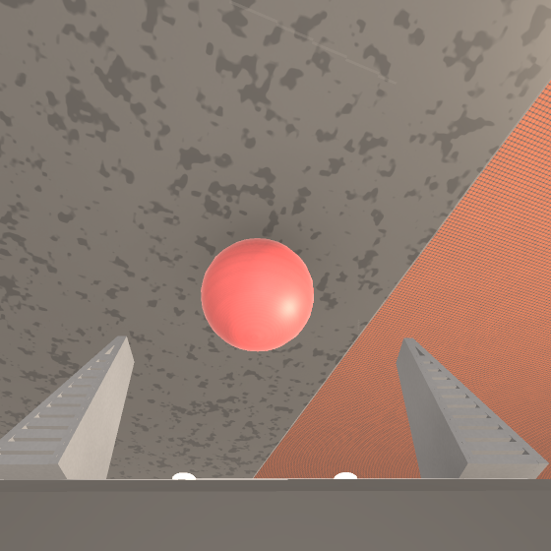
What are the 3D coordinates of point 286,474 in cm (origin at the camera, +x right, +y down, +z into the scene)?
(5.1, 89.3, 182.6)

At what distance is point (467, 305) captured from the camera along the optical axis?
44.67 inches

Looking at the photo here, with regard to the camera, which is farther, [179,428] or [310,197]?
[179,428]

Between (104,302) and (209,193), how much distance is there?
8.2 cm

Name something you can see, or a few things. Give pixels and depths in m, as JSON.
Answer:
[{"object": "ball", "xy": [257, 294], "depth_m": 0.140}]

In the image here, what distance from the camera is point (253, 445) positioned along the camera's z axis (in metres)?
0.287

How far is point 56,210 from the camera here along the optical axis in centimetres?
16.4

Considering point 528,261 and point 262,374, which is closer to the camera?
point 262,374

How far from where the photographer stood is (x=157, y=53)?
0.416ft

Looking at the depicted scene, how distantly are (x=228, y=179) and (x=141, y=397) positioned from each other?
159 mm

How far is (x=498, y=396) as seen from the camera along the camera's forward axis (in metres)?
1.417

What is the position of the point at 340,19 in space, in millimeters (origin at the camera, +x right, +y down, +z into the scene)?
(19, -76, 121)

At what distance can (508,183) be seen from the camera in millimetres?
893

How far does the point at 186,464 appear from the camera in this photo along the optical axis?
307 mm

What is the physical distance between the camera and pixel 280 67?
12.9 cm

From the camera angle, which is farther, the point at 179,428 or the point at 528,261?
the point at 528,261
